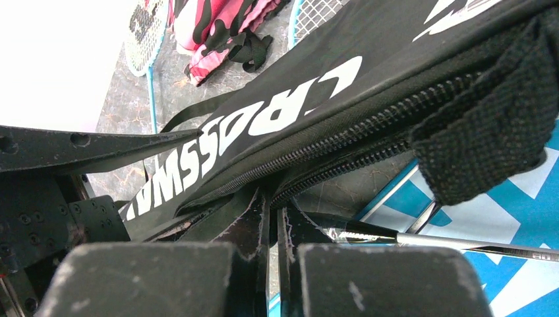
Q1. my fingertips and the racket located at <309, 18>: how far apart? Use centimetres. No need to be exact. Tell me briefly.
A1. 20 cm away.

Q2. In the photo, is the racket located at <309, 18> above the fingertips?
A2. Yes.

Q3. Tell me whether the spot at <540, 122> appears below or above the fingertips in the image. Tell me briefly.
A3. The spot at <540, 122> appears above the fingertips in the image.

